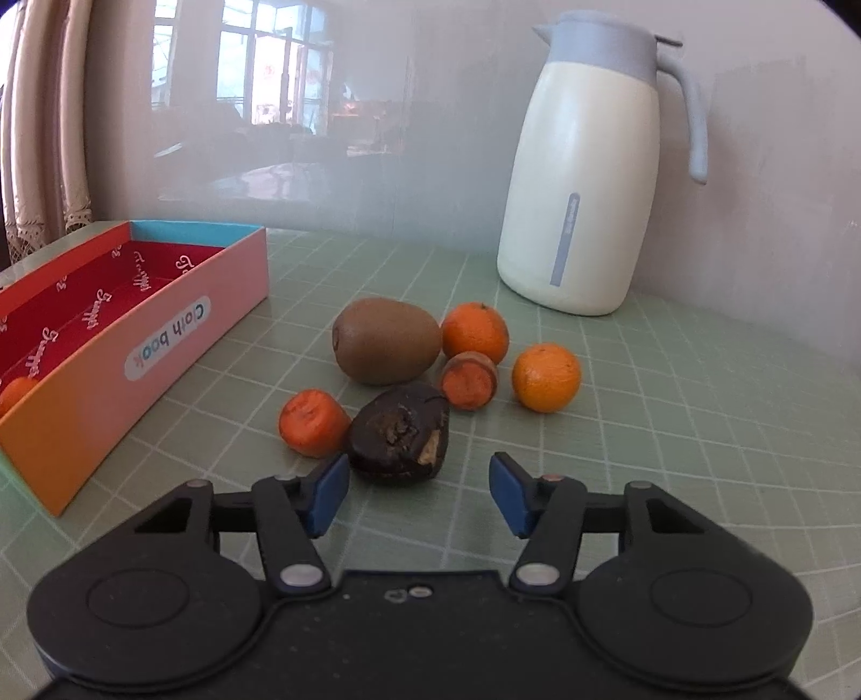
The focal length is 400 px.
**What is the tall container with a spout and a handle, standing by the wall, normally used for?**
Holding and pouring drinks

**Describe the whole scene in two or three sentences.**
A black gripper with blue inner pads reaches over a green surface marked with pale grid lines, where several fruit-like or vegetable-like items in orange, brown and black are grouped together. An open, colourful box with a red interior sits on the left, and a cream jug with a grey lid and handle stands near the wall at the back. A window is reflected in the shiny wall, and a curtain hangs at the far left.

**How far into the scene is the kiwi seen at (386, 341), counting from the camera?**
8.2 inches.

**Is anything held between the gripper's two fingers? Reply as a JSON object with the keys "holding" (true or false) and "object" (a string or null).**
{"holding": false, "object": null}

